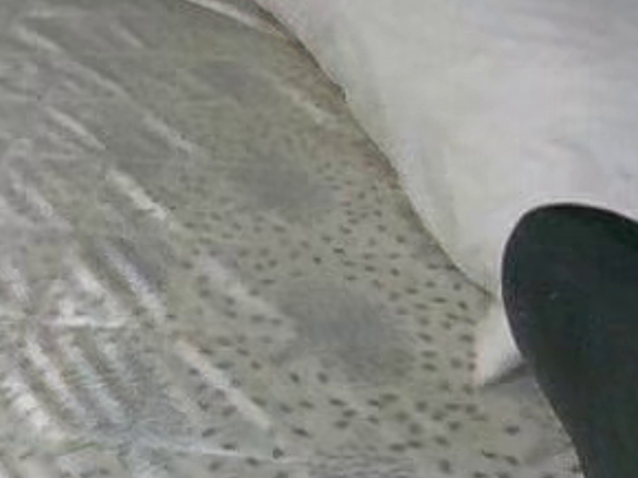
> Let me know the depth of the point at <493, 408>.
59.5 centimeters
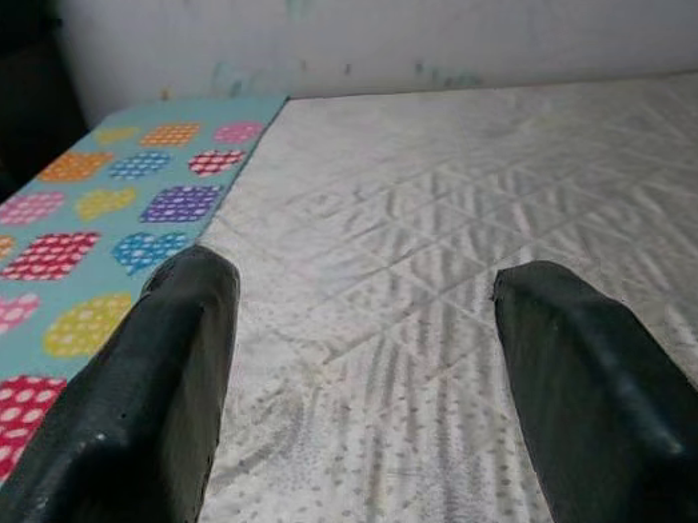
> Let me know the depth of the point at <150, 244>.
90.5 centimeters
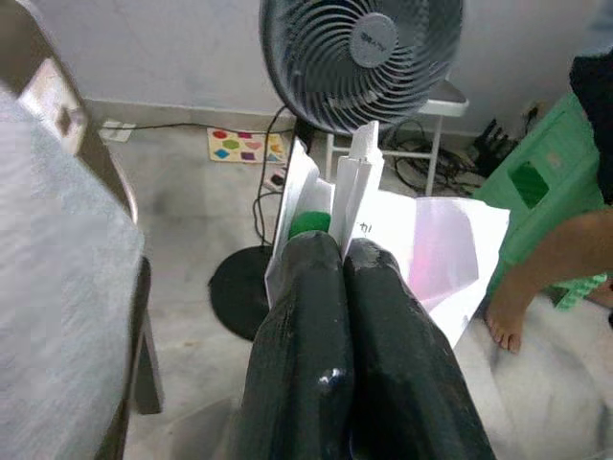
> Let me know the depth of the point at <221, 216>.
113.6 centimeters
